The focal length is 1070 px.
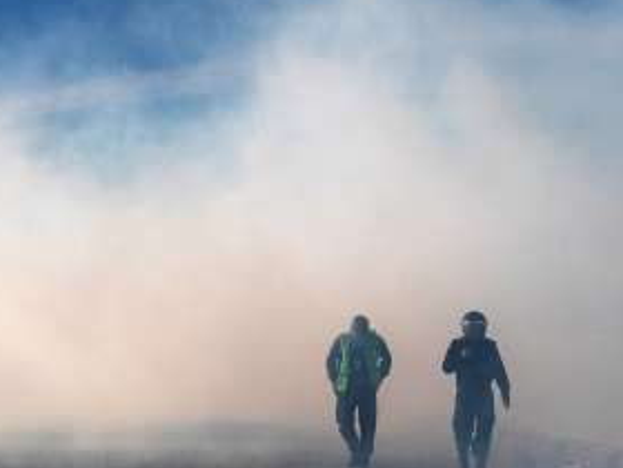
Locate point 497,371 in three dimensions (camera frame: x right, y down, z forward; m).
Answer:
(2.19, 1.62, 12.92)

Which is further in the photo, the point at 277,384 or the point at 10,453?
the point at 277,384

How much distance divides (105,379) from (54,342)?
3000mm

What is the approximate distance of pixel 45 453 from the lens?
1533cm

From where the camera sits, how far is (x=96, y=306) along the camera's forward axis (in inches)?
1278

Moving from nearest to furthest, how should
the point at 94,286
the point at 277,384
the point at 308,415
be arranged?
1. the point at 308,415
2. the point at 277,384
3. the point at 94,286

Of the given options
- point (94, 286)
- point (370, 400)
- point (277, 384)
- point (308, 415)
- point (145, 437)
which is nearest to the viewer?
point (370, 400)

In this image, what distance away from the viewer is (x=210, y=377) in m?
28.9

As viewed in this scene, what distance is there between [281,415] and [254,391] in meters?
4.30

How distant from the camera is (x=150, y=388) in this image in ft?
91.3

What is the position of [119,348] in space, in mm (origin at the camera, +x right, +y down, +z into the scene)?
(-5547, 3305, 30572)

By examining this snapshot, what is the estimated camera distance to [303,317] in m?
33.2

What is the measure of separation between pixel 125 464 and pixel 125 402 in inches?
486

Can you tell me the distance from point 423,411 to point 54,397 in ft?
31.4

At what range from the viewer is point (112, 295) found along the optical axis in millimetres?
33053

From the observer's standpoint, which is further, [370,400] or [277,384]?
[277,384]

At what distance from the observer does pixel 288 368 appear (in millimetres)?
29726

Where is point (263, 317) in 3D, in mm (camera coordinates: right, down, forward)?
(-1487, 2569, 32933)

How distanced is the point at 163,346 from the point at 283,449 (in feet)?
51.3

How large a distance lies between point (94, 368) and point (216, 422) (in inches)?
357

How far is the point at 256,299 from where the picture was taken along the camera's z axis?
3357cm

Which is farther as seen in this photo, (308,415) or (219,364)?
(219,364)

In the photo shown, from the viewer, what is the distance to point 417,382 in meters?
28.4
